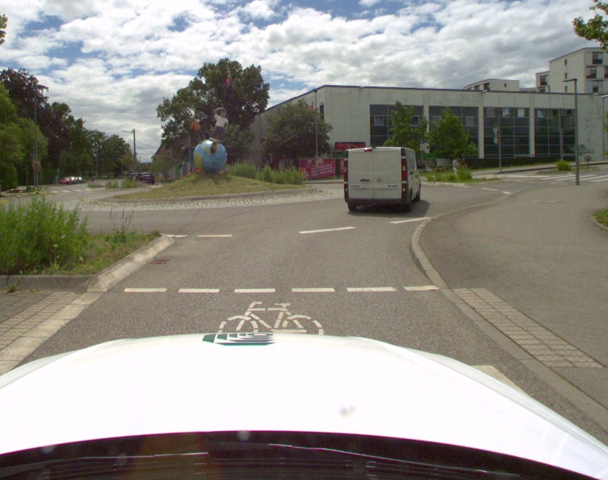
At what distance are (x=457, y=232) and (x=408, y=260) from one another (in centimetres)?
220

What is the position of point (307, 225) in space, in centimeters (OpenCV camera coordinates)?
(1, -38, 1087)

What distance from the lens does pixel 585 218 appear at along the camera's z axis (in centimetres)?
1022

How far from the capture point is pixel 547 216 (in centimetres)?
1082

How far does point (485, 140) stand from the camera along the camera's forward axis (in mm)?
56734

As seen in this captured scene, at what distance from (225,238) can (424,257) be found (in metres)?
4.12

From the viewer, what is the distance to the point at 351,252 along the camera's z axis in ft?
25.3

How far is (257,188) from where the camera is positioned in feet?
65.0

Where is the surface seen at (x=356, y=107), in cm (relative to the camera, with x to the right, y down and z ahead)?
(577, -1489, 4920)

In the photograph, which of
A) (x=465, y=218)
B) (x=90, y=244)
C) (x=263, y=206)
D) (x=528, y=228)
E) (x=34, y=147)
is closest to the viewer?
(x=90, y=244)

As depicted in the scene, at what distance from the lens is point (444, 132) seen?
47.0 metres

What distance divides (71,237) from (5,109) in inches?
1945

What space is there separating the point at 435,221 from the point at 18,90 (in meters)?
83.6

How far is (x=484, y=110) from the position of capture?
2209 inches

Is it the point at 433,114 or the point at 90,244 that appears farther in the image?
the point at 433,114

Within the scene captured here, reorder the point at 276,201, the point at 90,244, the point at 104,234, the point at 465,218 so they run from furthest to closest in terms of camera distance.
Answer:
the point at 276,201 → the point at 465,218 → the point at 104,234 → the point at 90,244

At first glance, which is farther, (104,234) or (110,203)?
(110,203)

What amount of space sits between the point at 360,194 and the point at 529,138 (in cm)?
5543

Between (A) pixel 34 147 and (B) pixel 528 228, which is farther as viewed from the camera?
(A) pixel 34 147

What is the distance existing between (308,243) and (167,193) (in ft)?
44.3

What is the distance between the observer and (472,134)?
155 ft

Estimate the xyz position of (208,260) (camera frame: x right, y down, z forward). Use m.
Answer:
(-1.59, 0.34, 7.04)

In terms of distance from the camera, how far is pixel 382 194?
12.8 m
